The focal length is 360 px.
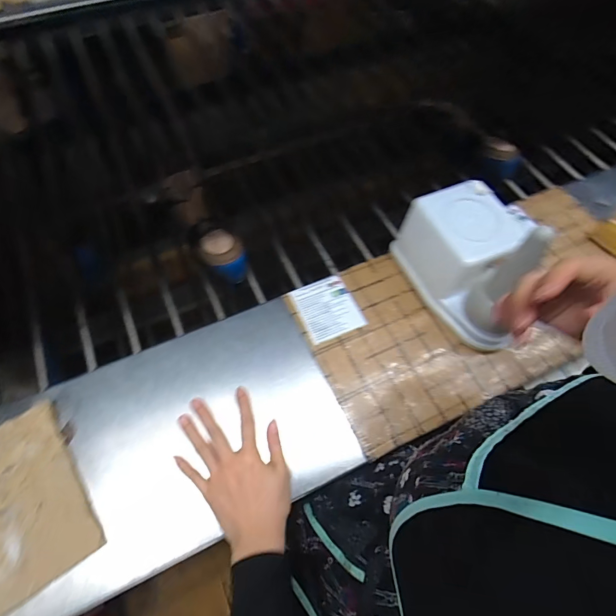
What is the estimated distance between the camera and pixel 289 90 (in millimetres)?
1127

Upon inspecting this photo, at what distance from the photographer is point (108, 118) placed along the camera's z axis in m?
1.029

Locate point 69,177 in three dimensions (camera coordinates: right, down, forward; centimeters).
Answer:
(-77.0, -41.8, 110.4)

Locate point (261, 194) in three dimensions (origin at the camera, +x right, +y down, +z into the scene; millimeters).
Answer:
(-195, -455, 1434)

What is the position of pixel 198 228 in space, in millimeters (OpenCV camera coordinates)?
(-168, -120, 532)

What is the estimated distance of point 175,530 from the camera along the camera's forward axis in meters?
0.362

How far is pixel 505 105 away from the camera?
163.0cm

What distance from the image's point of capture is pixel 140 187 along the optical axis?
4.010 ft

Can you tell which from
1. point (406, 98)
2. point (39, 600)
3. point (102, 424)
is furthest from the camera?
point (406, 98)

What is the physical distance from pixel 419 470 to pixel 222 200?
4.464ft

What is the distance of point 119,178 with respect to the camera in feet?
3.859

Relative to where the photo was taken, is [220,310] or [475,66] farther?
[475,66]

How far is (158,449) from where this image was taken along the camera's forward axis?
1.328ft

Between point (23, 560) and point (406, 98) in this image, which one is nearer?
point (23, 560)

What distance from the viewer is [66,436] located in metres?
0.387

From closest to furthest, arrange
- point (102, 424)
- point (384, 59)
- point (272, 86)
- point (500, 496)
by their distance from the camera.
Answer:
point (500, 496), point (102, 424), point (272, 86), point (384, 59)

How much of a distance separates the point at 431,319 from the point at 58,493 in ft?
1.592

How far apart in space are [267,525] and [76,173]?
1.230 meters

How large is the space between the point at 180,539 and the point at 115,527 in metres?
0.070

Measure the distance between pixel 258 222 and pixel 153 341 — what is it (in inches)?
28.89

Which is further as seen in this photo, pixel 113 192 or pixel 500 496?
pixel 113 192

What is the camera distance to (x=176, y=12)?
0.921 metres
